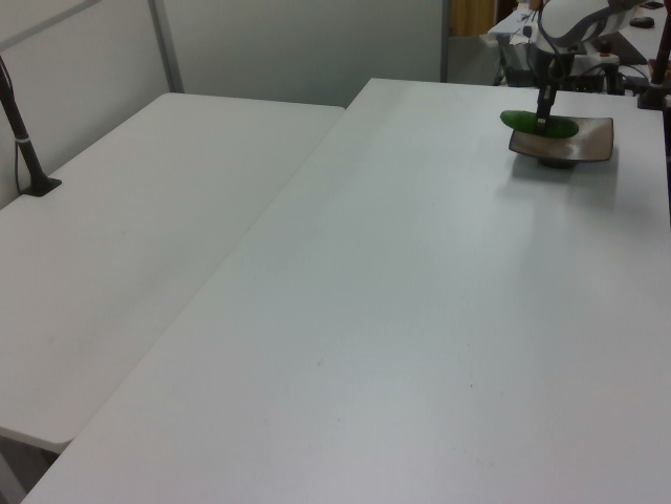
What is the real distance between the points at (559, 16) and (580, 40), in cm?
6.1
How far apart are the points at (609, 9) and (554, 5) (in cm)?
10.3
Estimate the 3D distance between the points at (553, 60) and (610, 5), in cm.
25.4
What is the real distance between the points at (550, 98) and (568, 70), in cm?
6.6
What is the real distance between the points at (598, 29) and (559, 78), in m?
0.176
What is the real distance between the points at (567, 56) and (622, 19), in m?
0.150
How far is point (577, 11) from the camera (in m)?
1.092
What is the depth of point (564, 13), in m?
1.108
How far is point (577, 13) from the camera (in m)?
1.093
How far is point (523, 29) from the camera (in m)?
1.335
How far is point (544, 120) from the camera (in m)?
1.371
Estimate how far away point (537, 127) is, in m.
1.387
